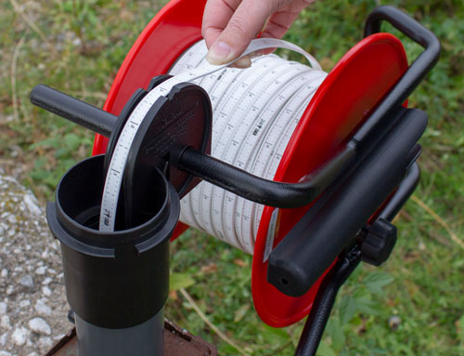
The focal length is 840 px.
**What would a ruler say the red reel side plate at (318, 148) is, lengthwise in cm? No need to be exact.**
22 cm

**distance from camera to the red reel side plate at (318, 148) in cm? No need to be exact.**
62 cm

